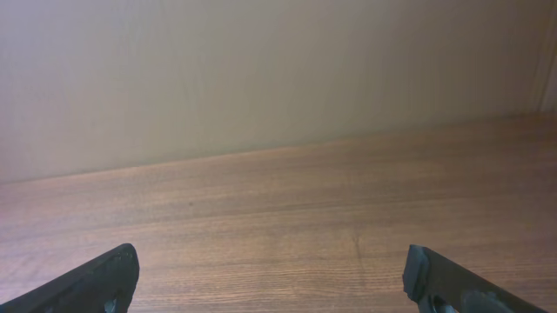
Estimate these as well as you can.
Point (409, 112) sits 58.7 centimetres from the camera.
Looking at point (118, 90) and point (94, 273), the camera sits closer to point (94, 273).
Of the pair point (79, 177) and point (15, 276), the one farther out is point (79, 177).
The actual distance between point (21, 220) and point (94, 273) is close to 63.9 centimetres.
